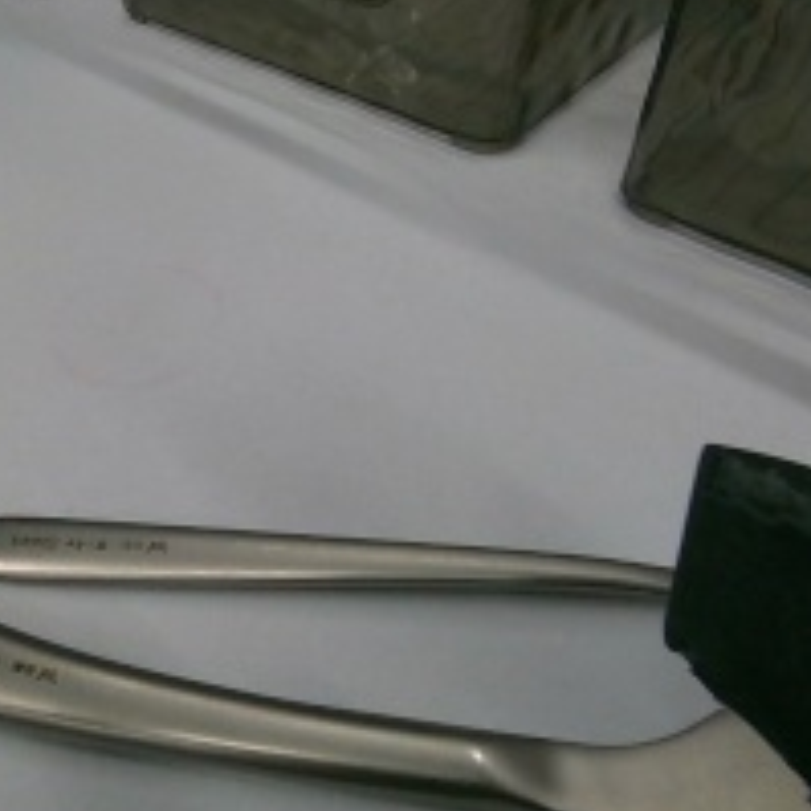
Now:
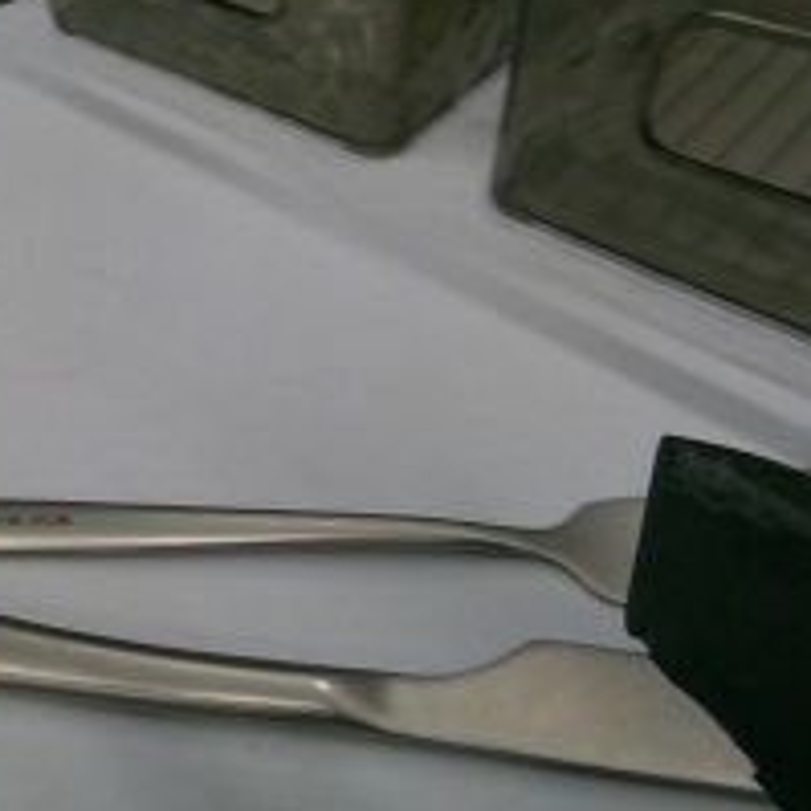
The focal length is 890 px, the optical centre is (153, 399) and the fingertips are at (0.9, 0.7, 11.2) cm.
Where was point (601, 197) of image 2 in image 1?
[754, 196]
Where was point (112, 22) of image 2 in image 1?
[191, 9]
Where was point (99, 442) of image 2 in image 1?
[193, 458]
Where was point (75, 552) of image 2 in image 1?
[172, 584]
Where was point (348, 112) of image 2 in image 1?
[456, 104]
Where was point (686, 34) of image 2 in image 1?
out of view
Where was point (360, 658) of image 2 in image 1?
[516, 720]
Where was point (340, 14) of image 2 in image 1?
out of view
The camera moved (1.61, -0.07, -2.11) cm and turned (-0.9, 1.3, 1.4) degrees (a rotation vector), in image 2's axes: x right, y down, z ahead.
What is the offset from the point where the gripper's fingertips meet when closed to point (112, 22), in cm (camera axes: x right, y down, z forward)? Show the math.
Same point in image 1: (191, 9)
Lens distortion: small
Without the rotation = (191, 9) rotated by (0.9, -1.3, -1.4) degrees = (161, -8)
Parallax in x = 161 − 112 = 49 px
Pixels from centre = 161 − 153 = 8 px
Depth = (focal length × move right − pixels from centre × move ahead) ÷ parallax = (890 × 1.61 − 8 × (-2.11)) ÷ 49 = (1432.9 − (-16.88)) ÷ 49 = 1449.78 ÷ 49 = 29.6 cm
Right of the camera = (x − centre x) × depth ÷ focal length = (112 − 153) × 29.6 ÷ 890 = -1.4 cm
Down from the camera = (y − centre y) × depth ÷ focal length = (22 − 399) × 29.6 ÷ 890 = -12.5 cm
From the fingertips = (right, down, depth) − fingertips = (-1.4, -12.5, 29.6) − (0.9, 0.7, 11.2) = (-2.3, -13.2, 18.4) cm
Would the fingertips close on that exact spot? no
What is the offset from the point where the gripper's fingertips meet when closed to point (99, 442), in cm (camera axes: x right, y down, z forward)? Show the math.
Same point in image 1: (193, 458)
Lens distortion: small
Without the rotation = (193, 458) rotated by (0.9, -1.3, -1.4) degrees = (174, 443)
Parallax in x = 174 − 99 = 75 px
Pixels from centre = 174 − 153 = 21 px
Depth = (focal length × move right − pixels from centre × move ahead) ÷ parallax = (890 × 1.61 − 21 × (-2.11)) ÷ 75 = (1432.9 − (-44.31)) ÷ 75 = 1477.21 ÷ 75 = 19.7 cm
Right of the camera = (x − centre x) × depth ÷ focal length = (99 − 153) × 19.7 ÷ 890 = -1.2 cm
Down from the camera = (y − centre y) × depth ÷ focal length = (442 − 399) × 19.7 ÷ 890 = 1.0 cm
From the fingertips = (right, down, depth) − fingertips = (-1.2, 1.0, 19.7) − (0.9, 0.7, 11.2) = (-2.1, 0.3, 8.5) cm
Would the fingertips close on that exact spot? no
